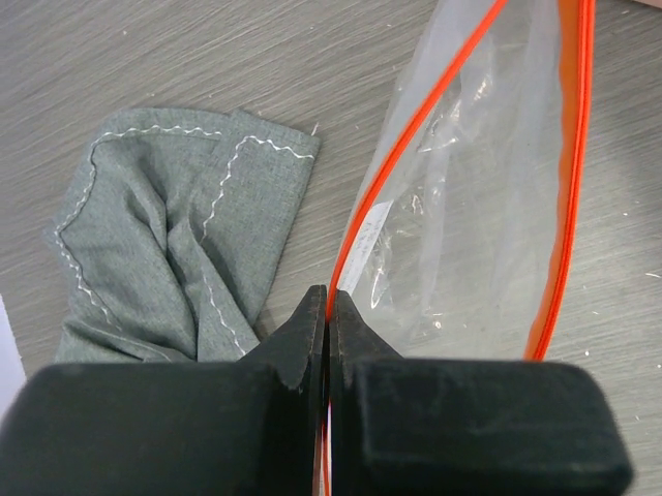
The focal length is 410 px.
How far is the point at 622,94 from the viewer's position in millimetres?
302

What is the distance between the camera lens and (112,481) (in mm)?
29

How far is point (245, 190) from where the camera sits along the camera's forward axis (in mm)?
376

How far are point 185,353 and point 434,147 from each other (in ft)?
0.981

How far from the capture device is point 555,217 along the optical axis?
315 millimetres

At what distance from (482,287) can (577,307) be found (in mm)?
74

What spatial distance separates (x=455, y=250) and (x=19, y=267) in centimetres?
49.0

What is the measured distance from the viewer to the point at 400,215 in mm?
341

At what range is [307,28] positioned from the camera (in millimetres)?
361

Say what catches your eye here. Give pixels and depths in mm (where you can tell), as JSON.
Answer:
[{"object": "clear zip-top bag", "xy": [471, 228]}, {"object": "crumpled grey cloth", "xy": [177, 238], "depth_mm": 394}]

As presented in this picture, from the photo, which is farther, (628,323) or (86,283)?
(86,283)

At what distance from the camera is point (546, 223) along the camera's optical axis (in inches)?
12.53

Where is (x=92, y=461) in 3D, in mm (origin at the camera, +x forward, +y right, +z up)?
(30, -18, -16)

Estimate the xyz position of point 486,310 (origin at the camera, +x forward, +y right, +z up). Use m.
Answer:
(0.337, 0.130, -0.051)

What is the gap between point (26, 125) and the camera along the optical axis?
0.453 m

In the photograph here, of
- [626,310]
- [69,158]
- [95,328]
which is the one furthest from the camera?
[69,158]

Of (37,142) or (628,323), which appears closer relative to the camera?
(628,323)

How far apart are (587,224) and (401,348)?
0.587 ft
